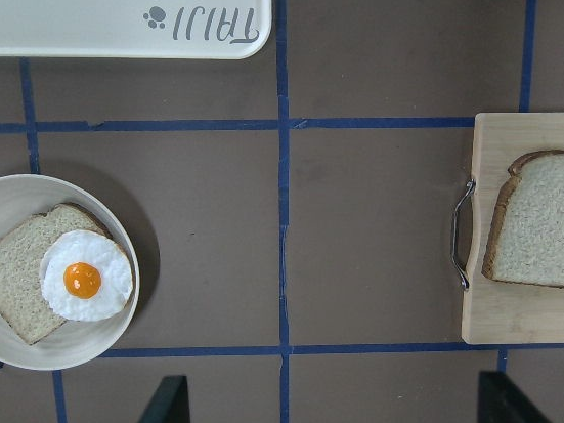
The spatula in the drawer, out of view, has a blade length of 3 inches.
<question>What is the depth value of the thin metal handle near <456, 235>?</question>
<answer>The depth is 48.7cm.</answer>
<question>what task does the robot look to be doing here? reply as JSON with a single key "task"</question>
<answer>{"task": "assembling a simple meal or sandwich"}</answer>
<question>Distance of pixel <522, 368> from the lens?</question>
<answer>It's about 51.4cm away.</answer>
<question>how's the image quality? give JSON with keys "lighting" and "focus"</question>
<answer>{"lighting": "even and adequate", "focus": "mostly sharp, gripper tips at the bottom blurry"}</answer>
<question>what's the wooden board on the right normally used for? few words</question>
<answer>cutting or serving food</answer>
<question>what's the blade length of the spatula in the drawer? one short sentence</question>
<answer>The spatula's blade is 3 inches long.</answer>
